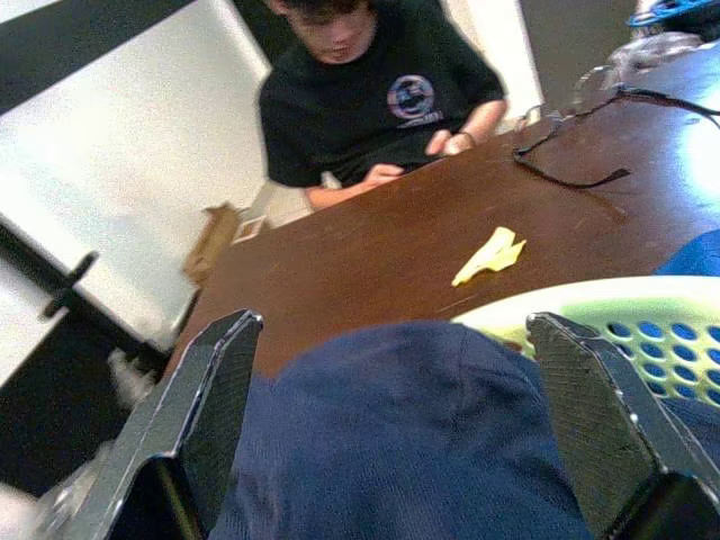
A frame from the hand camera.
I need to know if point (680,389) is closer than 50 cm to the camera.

yes

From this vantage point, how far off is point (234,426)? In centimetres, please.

roughly 9.0 cm

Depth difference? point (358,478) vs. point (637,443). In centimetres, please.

roughly 7.5 cm

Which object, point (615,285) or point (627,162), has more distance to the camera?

point (627,162)

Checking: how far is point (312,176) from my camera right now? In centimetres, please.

roughly 89.4 cm

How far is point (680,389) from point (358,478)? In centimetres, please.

roughly 15.0 cm

